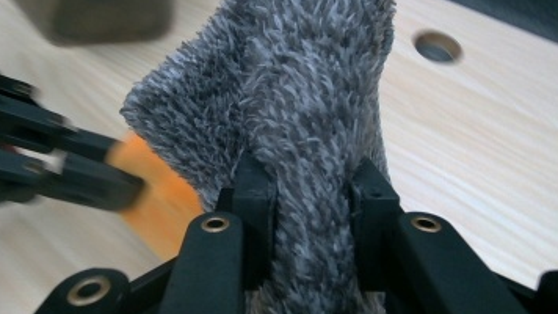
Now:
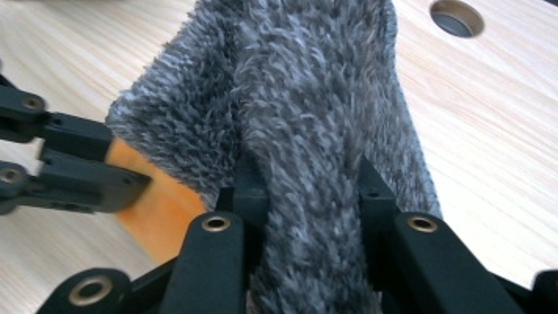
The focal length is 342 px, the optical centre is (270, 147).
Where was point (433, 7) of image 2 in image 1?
[415, 36]
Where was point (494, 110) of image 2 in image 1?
[471, 126]
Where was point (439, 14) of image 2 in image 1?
[421, 43]
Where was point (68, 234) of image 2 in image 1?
[108, 233]
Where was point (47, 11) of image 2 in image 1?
[91, 55]
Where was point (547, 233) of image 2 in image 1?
[518, 231]
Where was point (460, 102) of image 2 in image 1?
[439, 120]
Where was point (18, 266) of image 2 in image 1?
[69, 257]
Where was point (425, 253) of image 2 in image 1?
on the gripper
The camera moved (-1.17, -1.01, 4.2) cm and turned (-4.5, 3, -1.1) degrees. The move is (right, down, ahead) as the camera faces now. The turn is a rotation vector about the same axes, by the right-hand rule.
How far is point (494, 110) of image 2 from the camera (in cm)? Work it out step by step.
Match in image 1: (471, 126)
Lens distortion: small
Corrected for the turn = (471, 126) rotated by (4.5, -3, 1.1) degrees = (450, 103)
Parallax in x = 450 - 494 = -44 px
Pixels from centre = 450 - 270 = 180 px
Depth = (focal length · move right - pixels from centre · move ahead) / parallax = (342 · (-1.17) - 180 · 4.2) / (-44) = (-400.14 - 756) / (-44) = -1156.14 / (-44) = 26.3 cm
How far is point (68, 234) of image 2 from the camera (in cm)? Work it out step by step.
Match in image 1: (108, 233)
Lens distortion: small
Corrected for the turn = (108, 233) rotated by (4.5, -3, 1.1) degrees = (87, 204)
Parallax in y = 204 - 234 = -30 px
Pixels from centre = 204 - 147 = 57 px
Depth = (focal length · move down - pixels from centre · move ahead) / parallax = (342 · (-1.01) - 57 · 4.2) / (-30) = (-345.42 - 239.4) / (-30) = -584.82 / (-30) = 19.5 cm
